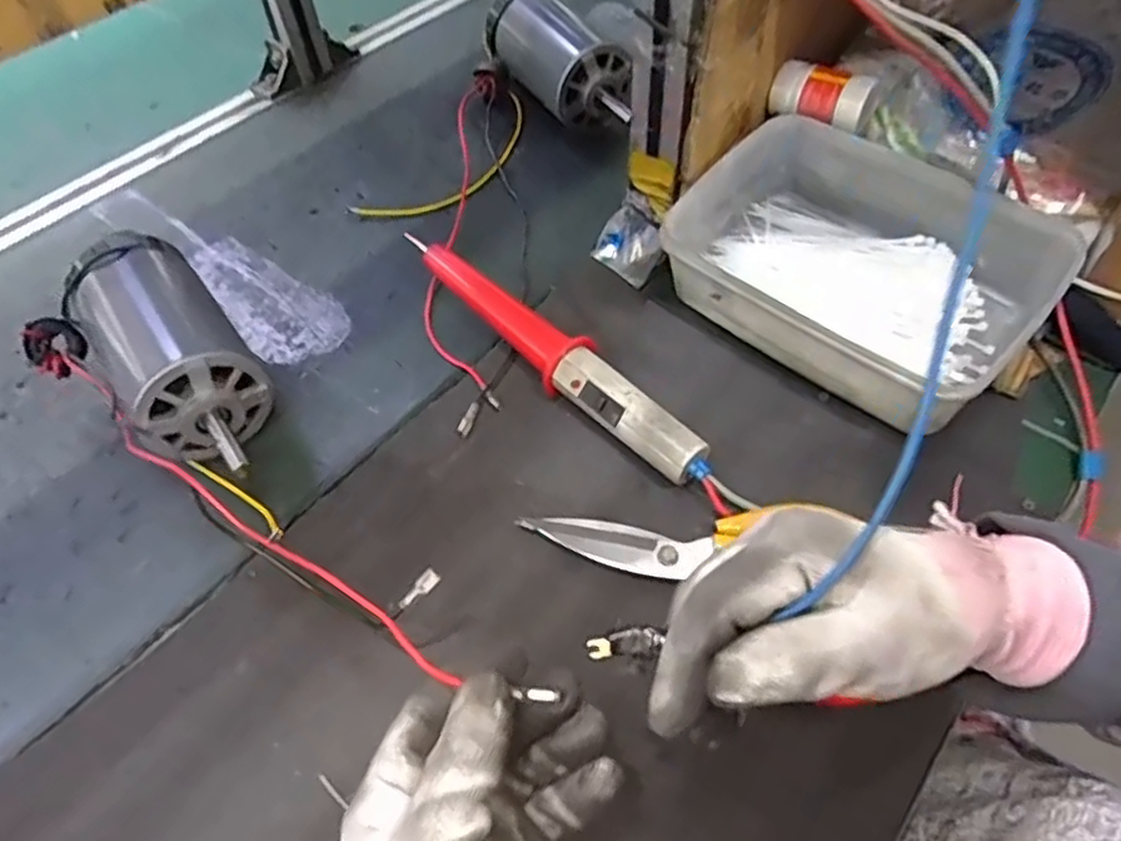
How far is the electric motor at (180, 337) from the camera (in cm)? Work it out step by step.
Edge pixels: (88, 248), (245, 462)
Actual span ≈ 17.3 cm
Span in the image = sqrt((245 - 88)^2 + (462 - 248)^2) = 265 px
Focal length ≈ 730 px
Depth = focal length * actual span / span in the image = 730 * 17.3 / 265 = 47.7 cm
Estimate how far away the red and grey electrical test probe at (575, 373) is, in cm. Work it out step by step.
Edge pixels: (407, 233), (685, 483)
Actual span ≈ 24.9 cm
Span in the image = sqrt((685 - 407)^2 + (483 - 233)^2) = 374 px
Depth = focal length * actual span / span in the image = 730 * 24.9 / 374 = 48.6 cm
